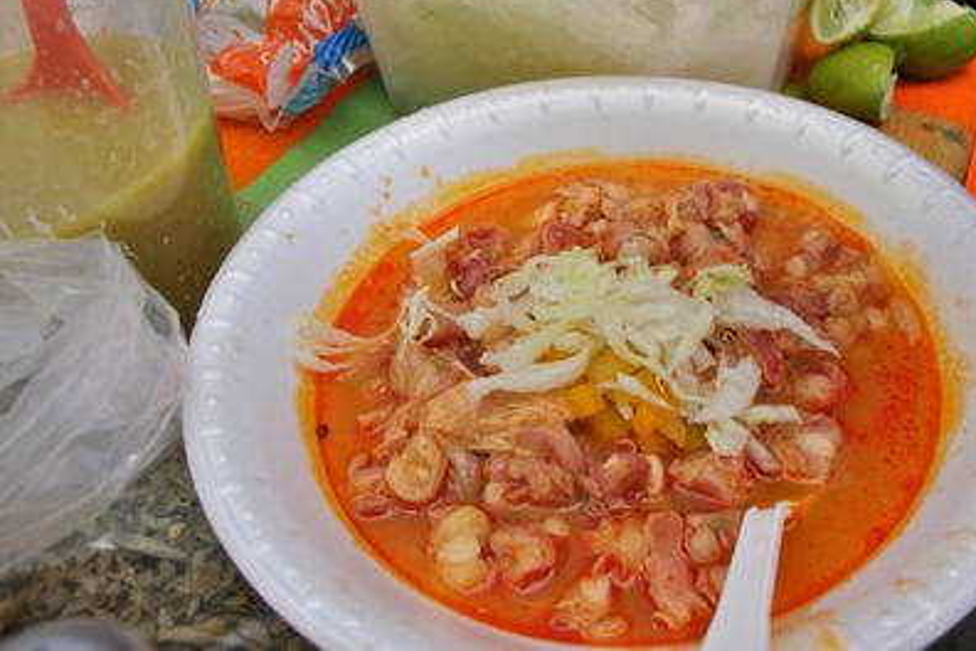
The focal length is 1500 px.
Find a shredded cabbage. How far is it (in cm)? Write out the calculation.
Pixel: (632, 334)
Edge pixels: (415, 299), (834, 348)
Size in the image = sqrt((834 - 415)**2 + (348 - 299)**2) = 422 px
Actual size ~ 10.0 cm
Distance = focal length * actual size / size in the image = 1500 * 10.0 / 422 = 35.5 cm
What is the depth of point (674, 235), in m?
0.391
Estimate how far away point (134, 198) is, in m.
0.352
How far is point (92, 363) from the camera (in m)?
0.311
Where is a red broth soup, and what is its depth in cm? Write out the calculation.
Pixel: (622, 398)
Edge pixels: (311, 422), (937, 373)
Size in the image = sqrt((937 - 311)**2 + (422 - 373)**2) = 628 px
Actual size ~ 14.6 cm
Distance = focal length * actual size / size in the image = 1500 * 14.6 / 628 = 34.9 cm
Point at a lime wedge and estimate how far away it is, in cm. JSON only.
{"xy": [932, 40], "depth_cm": 46.0}
